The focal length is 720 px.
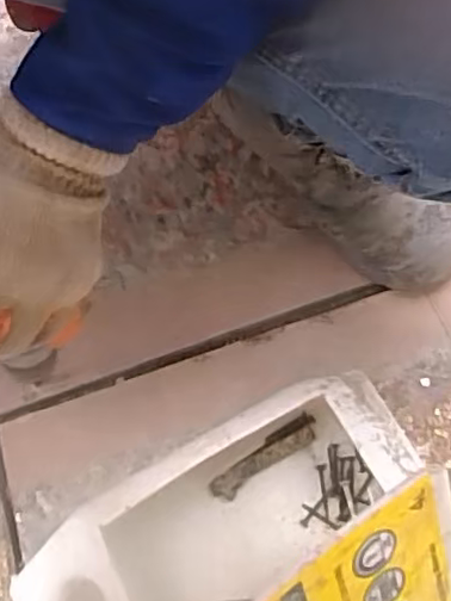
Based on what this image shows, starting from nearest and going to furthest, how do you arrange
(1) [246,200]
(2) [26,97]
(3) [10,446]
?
(2) [26,97] → (3) [10,446] → (1) [246,200]

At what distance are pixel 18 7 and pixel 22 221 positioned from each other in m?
0.304

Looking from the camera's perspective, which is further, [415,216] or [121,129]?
[415,216]

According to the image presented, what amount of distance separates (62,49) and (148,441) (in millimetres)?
324

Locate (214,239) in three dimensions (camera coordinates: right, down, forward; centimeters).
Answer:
(-1.0, -5.5, 62.2)

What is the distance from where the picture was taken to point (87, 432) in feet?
1.844

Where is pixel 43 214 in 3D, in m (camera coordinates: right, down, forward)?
(-0.085, -0.041, 0.334)

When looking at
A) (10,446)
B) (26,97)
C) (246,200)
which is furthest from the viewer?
(246,200)

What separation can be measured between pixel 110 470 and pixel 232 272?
0.185 m

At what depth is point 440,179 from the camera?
0.293 metres

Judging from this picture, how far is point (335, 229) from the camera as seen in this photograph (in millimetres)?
584

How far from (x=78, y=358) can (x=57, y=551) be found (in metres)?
0.157

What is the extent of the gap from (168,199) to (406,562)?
14.92 inches

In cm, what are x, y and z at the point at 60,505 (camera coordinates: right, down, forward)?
(-11.9, 14.5, 53.8)

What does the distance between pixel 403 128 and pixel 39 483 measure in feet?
1.272

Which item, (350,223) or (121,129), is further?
(350,223)

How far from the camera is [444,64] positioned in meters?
0.264

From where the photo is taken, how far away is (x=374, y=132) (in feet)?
0.996

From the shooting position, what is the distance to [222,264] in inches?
24.12

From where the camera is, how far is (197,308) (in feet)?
1.954

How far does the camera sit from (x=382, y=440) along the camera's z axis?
47.4cm

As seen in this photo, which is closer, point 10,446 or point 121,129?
point 121,129

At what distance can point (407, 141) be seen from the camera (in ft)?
0.965
